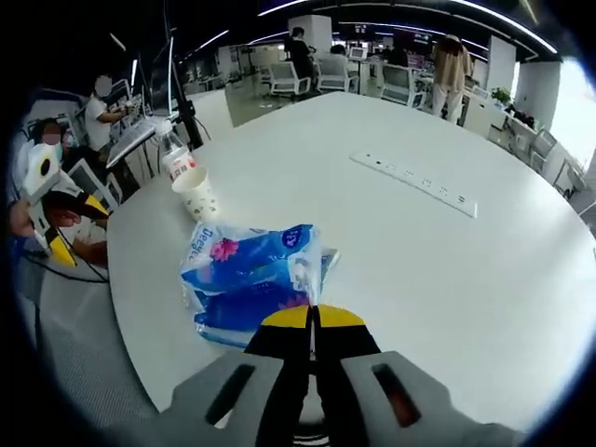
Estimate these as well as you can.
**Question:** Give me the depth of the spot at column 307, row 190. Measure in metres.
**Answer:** 0.347 m.

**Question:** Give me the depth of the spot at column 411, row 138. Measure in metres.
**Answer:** 0.479 m.

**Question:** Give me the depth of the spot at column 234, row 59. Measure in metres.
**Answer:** 3.638 m.

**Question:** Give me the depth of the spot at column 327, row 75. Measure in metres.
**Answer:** 2.384 m.

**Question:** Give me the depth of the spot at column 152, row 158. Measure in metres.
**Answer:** 1.379 m.

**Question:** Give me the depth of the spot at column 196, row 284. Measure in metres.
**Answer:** 0.150 m.

